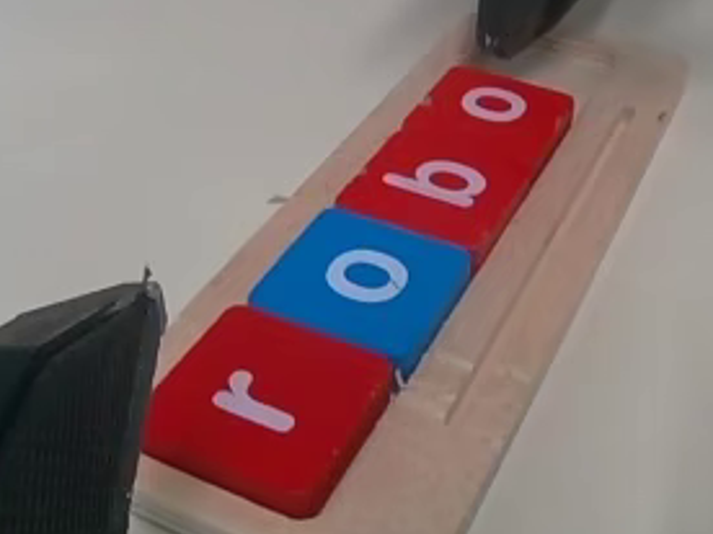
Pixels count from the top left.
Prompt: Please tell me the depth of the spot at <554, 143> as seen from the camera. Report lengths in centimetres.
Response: Somewhere near 21.4 centimetres.

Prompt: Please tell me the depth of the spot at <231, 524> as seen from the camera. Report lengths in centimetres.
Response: Somewhere near 14.2 centimetres.

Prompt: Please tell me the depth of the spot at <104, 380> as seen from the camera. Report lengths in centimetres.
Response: Somewhere near 8.9 centimetres.

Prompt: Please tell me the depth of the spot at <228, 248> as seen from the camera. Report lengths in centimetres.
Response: Somewhere near 20.1 centimetres.

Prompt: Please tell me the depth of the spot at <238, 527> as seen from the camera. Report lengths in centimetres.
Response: Somewhere near 14.2 centimetres.

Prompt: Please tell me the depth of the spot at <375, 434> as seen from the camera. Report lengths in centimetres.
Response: Somewhere near 15.5 centimetres.

